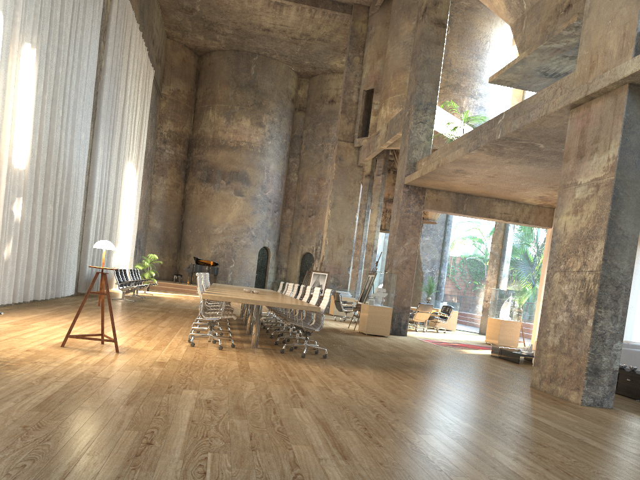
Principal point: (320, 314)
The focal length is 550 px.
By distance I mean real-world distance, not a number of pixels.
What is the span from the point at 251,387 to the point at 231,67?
960 inches

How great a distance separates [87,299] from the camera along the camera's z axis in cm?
1364

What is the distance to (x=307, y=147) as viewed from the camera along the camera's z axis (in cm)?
2813

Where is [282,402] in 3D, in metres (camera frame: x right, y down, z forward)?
(-0.33, 0.78, 4.83)

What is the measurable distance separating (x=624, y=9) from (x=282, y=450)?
6802 millimetres

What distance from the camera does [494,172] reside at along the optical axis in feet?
38.0

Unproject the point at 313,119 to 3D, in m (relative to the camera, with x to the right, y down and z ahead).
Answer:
(-0.33, -9.88, 27.88)

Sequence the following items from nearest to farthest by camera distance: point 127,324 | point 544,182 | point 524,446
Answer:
1. point 524,446
2. point 127,324
3. point 544,182

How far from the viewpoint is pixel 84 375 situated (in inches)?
196

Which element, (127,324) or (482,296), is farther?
(482,296)

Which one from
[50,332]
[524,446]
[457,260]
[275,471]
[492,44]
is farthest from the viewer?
[457,260]

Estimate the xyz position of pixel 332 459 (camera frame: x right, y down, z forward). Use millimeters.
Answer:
(80, 906, 3422)

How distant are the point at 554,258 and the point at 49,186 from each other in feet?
30.4

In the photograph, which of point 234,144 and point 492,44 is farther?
point 234,144

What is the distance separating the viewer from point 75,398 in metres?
4.13

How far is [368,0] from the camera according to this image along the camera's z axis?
65.9 ft

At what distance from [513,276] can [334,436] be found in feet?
119

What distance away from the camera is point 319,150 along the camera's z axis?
27557 mm

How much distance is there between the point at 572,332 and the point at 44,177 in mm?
9647

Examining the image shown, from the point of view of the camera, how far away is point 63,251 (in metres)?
12.2

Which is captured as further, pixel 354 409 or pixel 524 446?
pixel 354 409

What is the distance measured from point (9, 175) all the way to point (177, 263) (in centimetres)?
1917

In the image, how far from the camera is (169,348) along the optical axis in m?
7.22
